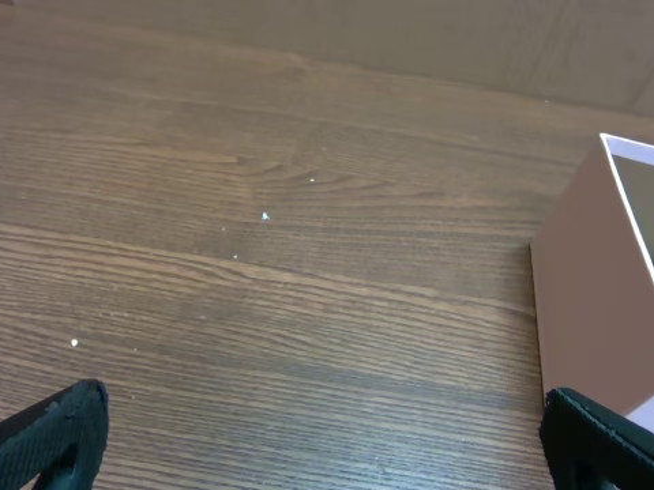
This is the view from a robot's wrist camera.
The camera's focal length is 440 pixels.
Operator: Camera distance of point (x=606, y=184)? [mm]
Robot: Approx. 255 mm
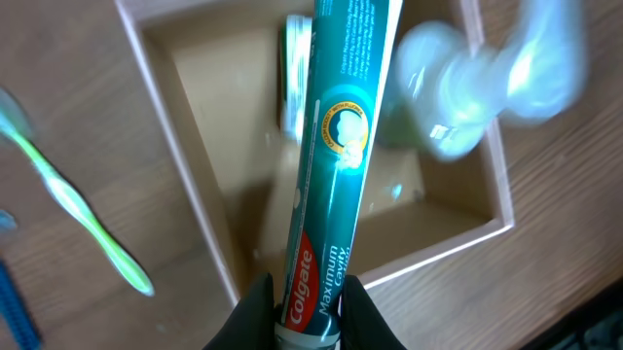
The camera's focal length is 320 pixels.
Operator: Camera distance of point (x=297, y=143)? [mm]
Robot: Approx. 275 mm
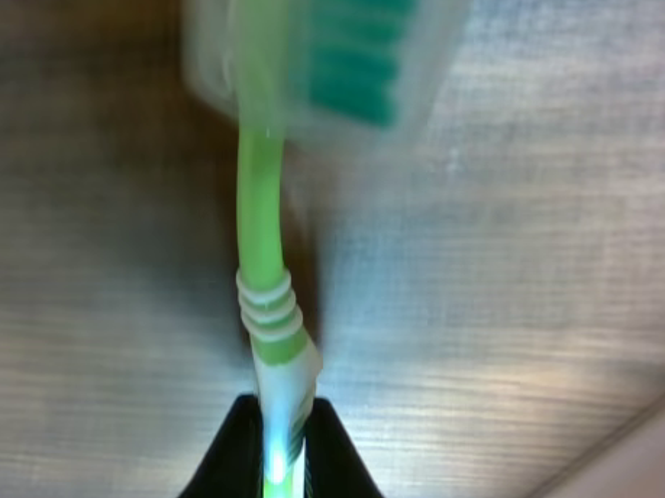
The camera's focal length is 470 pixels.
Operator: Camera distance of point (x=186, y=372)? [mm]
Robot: Approx. 98 mm
